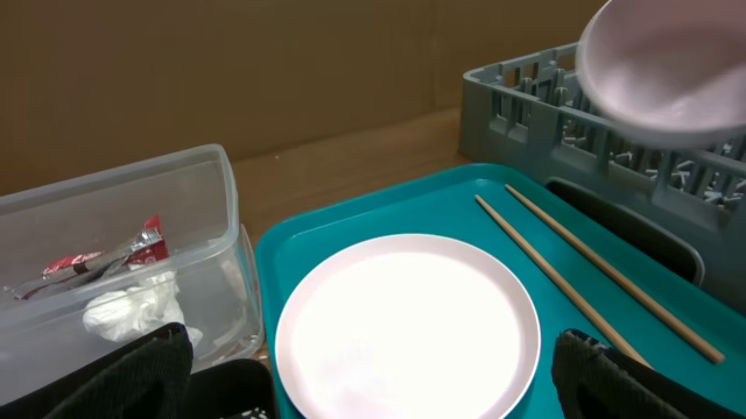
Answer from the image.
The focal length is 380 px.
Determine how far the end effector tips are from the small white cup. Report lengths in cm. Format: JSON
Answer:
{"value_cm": 29.2}
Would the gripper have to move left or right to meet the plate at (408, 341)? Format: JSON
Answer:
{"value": "right"}
